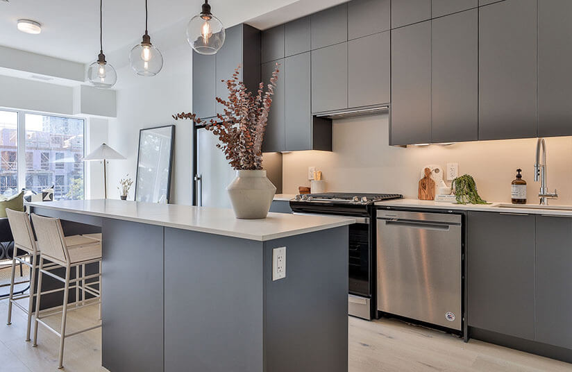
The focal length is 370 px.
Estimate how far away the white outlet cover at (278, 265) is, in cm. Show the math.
Edges: (279, 247), (278, 279)
Physical size ≈ 13.6 cm
Size in pixels = √((279 − 278)² + (279 − 247)²) = 32 px
Depth = focal length × physical size / size in pixels = 370 × 13.6 / 32 = 157.2 cm
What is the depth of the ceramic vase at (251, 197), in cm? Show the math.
Edges: (251, 169), (251, 219)
Physical size ≈ 26.3 cm
Size in pixels = 219 − 169 = 50 px
Depth = focal length × physical size / size in pixels = 370 × 26.3 / 50 = 194.6 cm
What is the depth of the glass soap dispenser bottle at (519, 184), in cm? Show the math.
Edges: (518, 168), (518, 204)
Physical size ≈ 27.6 cm
Size in pixels = 204 − 168 = 36 px
Depth = focal length × physical size / size in pixels = 370 × 27.6 / 36 = 283.7 cm
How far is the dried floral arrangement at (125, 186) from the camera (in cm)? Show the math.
Edges: (129, 175), (120, 195)
Physical size ≈ 37.7 cm
Size in pixels = √((129 − 120)² + (195 − 175)²) = 22 px
Depth = focal length × physical size / size in pixels = 370 × 37.7 / 22 = 634.0 cm
